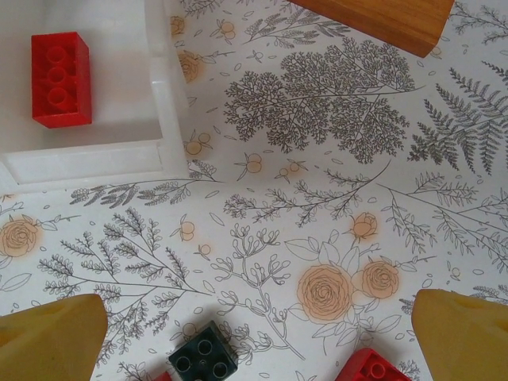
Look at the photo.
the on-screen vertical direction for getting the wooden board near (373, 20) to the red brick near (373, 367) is down
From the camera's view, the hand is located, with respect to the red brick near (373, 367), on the left.
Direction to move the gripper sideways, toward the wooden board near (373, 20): right.
